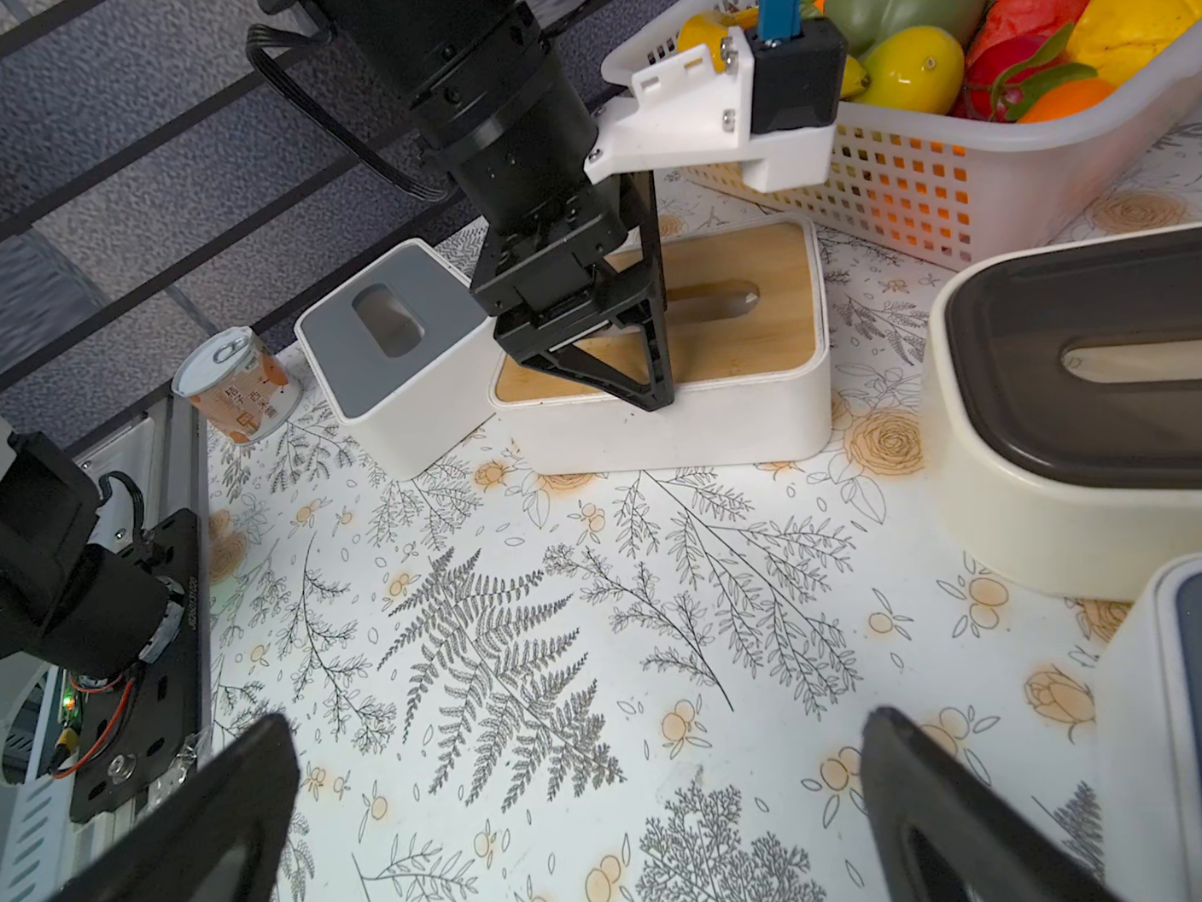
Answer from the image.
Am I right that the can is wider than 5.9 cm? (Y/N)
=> Y
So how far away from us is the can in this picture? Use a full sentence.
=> From where the picture was taken, the can is about 47 cm away.
